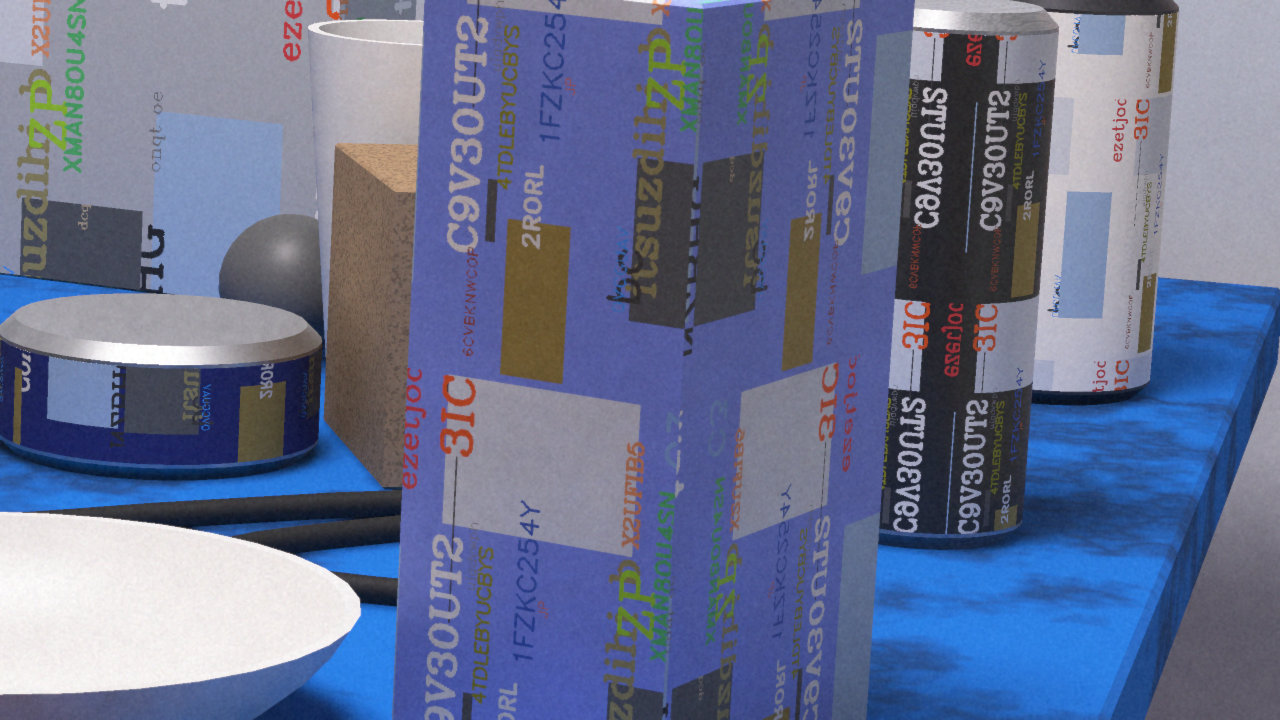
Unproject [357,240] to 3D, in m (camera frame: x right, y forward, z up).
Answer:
(-0.075, 1.063, 0.032)

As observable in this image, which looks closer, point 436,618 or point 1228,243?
point 436,618

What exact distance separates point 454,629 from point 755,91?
0.12 metres

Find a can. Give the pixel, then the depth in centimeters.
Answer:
[968, 273], 98.1 centimeters

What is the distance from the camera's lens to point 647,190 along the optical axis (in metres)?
0.74

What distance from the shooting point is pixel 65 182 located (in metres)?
1.30

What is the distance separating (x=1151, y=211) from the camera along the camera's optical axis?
1193mm

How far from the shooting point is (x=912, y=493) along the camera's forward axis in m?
0.99

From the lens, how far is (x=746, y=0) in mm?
741

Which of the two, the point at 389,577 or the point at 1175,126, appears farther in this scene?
the point at 1175,126

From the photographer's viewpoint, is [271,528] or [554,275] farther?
[271,528]

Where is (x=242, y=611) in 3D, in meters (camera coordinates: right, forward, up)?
(-0.082, 0.831, -0.052)

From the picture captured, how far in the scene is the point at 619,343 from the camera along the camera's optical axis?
743mm

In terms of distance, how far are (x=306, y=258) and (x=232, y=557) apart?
0.35 meters

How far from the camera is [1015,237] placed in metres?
0.98

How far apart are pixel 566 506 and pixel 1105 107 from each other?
459 mm

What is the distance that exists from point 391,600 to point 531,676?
0.15m

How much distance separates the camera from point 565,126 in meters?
0.74
